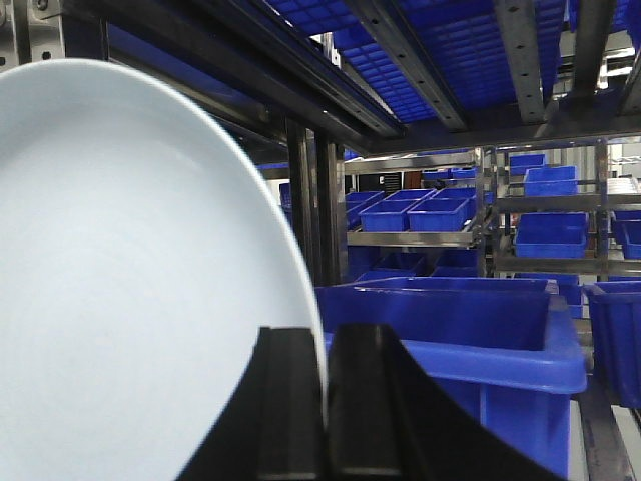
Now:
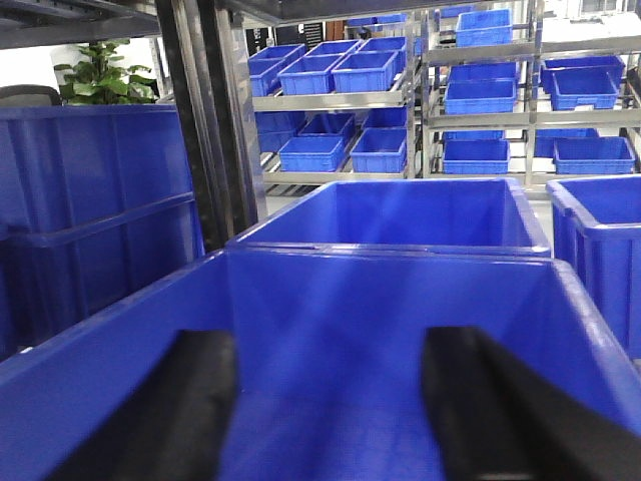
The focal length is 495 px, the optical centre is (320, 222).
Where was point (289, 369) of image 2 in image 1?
hidden
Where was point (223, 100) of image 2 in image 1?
[324, 203]
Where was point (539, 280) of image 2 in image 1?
[543, 307]
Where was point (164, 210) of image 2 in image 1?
hidden
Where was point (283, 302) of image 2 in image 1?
hidden
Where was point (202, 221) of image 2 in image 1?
hidden
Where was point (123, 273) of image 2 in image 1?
hidden
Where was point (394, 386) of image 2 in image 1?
hidden
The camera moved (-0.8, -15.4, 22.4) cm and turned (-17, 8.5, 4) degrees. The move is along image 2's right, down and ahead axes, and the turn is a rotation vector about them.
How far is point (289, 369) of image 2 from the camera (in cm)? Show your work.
In image 1: hidden, so can't triangulate
Depth: about 53.3 cm
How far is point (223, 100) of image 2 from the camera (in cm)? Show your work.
In image 1: (324, 203)
Lens distortion: small
With the camera's turn undone = (324, 203) rotated by (17, -8.5, -4) degrees = (241, 51)
Parallax in y = 51 - 100 = -49 px
Pixels from centre = 51 - 222 = -171 px
Depth = (focal length * move down - pixels from centre * move ahead) / parallax = (495 * (-15.4) - (-171) * 22.4) / (-49) = (-7623 - (-3830.4)) / (-49) = -3792.6 / (-49) = 77.4 cm
